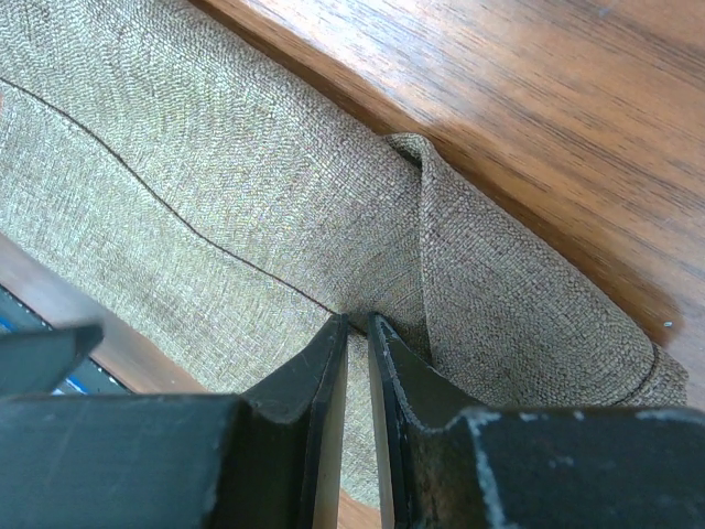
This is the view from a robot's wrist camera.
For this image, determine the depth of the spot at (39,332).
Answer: 20.9 centimetres.
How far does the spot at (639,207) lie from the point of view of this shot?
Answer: 9.4 centimetres.
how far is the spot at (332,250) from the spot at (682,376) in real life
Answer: 9.7 centimetres.
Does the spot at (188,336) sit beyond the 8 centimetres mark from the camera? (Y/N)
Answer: Y.
